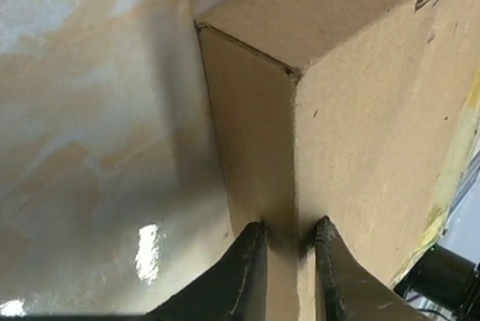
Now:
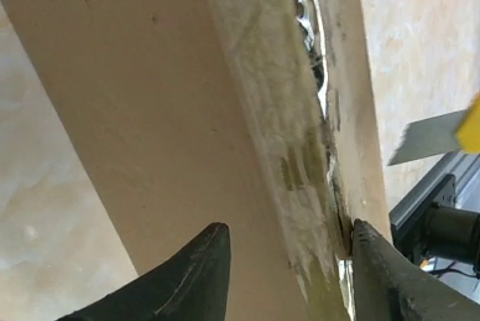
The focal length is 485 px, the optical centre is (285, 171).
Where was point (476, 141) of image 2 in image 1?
moved
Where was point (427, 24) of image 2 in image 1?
out of view
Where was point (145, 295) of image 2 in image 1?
on the gripper
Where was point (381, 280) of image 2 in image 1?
on the gripper
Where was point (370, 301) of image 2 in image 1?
on the gripper
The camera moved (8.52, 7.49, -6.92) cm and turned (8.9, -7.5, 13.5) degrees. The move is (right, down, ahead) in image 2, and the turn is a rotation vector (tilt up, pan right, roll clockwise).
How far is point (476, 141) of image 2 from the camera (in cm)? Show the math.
In image 1: it moved, so can't triangulate
Depth ≈ 13.3 cm
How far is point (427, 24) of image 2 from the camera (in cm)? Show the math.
In image 1: out of view, so can't triangulate
Depth ≈ 52.1 cm
